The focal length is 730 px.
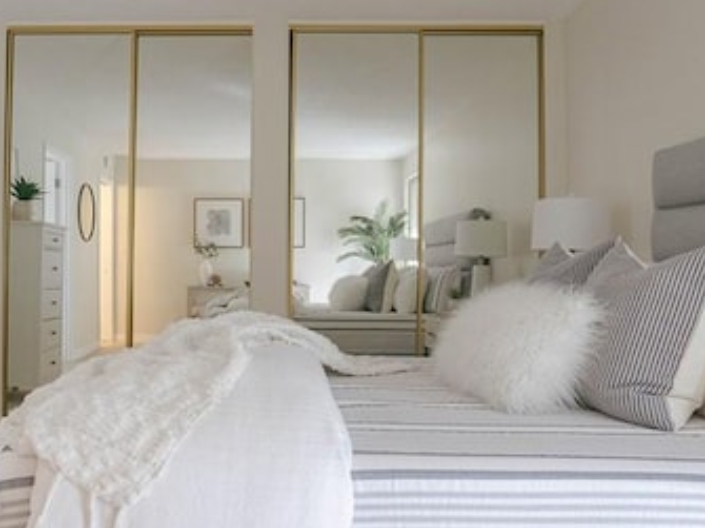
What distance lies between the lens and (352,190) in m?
4.57

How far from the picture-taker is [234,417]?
48.1 inches

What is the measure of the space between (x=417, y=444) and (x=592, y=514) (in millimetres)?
291

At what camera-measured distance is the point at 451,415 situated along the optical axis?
63.8 inches

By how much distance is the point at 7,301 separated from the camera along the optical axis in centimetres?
427

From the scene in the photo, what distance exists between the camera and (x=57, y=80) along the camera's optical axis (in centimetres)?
438

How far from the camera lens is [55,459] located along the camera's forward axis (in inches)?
42.5

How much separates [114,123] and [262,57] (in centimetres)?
101

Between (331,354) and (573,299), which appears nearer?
(573,299)

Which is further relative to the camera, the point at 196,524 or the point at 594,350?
the point at 594,350

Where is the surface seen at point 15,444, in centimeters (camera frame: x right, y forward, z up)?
(-56, 115, -30)

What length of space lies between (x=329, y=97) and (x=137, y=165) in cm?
126

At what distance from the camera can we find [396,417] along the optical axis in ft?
5.14

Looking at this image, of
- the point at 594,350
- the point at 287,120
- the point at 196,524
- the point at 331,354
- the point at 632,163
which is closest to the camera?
the point at 196,524

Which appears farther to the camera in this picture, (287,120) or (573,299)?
(287,120)

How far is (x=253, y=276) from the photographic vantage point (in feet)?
14.5

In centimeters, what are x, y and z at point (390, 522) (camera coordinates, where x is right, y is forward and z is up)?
(6, 116, -41)

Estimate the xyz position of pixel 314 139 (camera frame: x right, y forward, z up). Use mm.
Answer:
(-246, 4495, 759)

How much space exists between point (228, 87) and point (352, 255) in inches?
50.7

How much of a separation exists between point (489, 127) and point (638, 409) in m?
3.16

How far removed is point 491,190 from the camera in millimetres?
4513

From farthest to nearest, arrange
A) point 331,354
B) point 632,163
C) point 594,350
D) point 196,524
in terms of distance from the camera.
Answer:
point 632,163 > point 331,354 > point 594,350 > point 196,524

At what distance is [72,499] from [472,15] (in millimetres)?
3992
